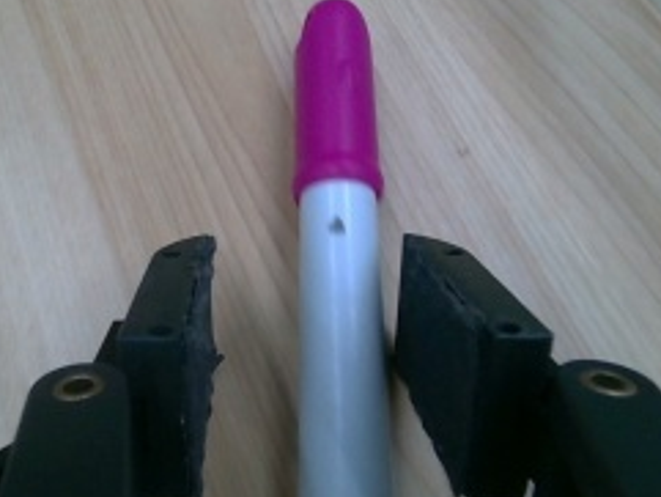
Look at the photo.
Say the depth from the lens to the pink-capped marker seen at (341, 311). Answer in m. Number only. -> 0.091
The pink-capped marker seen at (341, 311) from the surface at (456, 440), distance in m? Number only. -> 0.025
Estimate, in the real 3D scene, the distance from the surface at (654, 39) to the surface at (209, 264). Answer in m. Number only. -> 0.127
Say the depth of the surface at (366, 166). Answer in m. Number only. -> 0.116
